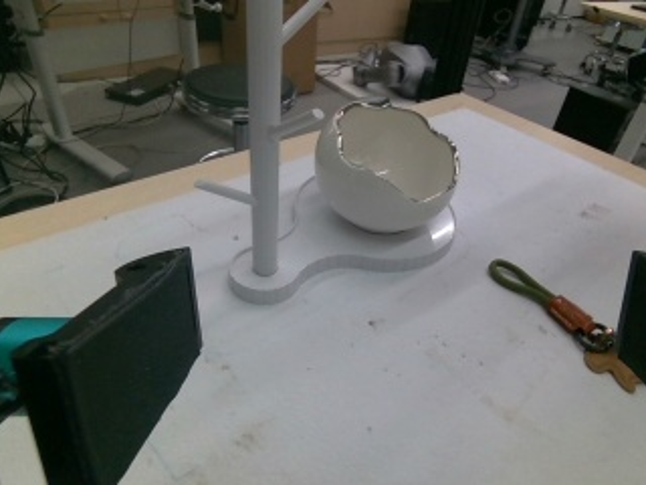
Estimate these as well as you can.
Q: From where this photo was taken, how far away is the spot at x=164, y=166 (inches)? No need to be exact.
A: 69 inches.
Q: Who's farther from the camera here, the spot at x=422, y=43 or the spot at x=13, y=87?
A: The spot at x=422, y=43.
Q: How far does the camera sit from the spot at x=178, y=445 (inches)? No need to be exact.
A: 10 inches.
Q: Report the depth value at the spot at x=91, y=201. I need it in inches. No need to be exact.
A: 18 inches.
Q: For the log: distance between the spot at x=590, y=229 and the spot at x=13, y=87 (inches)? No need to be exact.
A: 95 inches.
